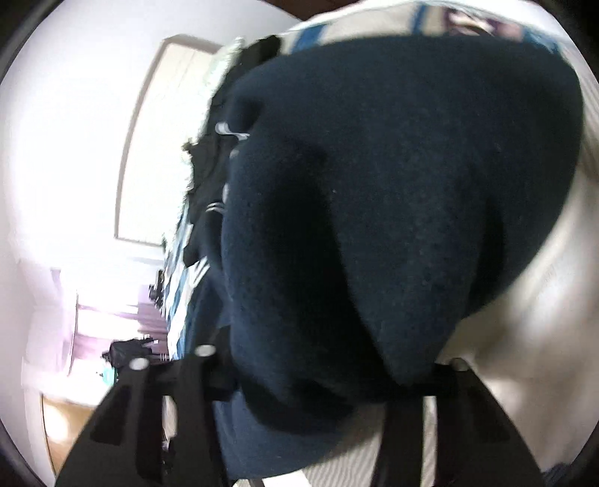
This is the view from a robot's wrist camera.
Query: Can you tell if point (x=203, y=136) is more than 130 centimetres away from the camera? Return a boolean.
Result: False
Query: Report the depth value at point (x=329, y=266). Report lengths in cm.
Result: 7 centimetres
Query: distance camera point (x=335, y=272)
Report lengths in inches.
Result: 3 inches
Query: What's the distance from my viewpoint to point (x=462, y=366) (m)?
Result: 0.06 metres
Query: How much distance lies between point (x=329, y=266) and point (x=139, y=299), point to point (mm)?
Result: 4995 millimetres
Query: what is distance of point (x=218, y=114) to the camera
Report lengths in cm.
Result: 52 centimetres
